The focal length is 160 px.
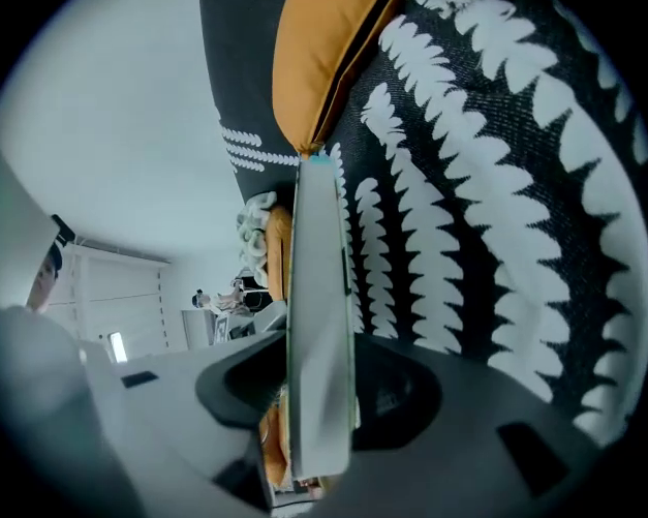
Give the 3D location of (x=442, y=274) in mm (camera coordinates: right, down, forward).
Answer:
(85, 11, 97)

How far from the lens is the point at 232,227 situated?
1.322m

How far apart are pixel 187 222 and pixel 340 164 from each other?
1.428m

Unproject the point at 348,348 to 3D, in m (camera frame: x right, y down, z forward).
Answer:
(0.014, 0.051, 0.082)

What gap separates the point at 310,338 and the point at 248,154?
23.95 inches

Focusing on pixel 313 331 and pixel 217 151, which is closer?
pixel 313 331

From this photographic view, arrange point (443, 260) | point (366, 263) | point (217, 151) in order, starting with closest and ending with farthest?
point (443, 260)
point (366, 263)
point (217, 151)

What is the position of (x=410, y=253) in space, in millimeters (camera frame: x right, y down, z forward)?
(73, -4, 123)

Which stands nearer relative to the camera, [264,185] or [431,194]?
[431,194]

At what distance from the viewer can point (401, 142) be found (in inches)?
4.25

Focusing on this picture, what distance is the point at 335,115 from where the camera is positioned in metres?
0.203

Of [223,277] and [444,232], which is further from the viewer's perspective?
[223,277]

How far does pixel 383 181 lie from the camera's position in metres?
0.139

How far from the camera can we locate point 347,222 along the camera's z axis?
0.705 ft

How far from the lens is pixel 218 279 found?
107.46 inches

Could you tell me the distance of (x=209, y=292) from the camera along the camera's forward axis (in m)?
2.652

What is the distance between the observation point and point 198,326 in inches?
104.76

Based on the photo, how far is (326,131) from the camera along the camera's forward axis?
236mm

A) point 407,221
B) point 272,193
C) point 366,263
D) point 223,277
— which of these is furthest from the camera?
point 223,277

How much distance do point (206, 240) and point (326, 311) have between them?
6.608 ft

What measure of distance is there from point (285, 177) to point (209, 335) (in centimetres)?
373.1

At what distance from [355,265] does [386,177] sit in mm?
115

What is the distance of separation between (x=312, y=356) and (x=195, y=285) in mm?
3587
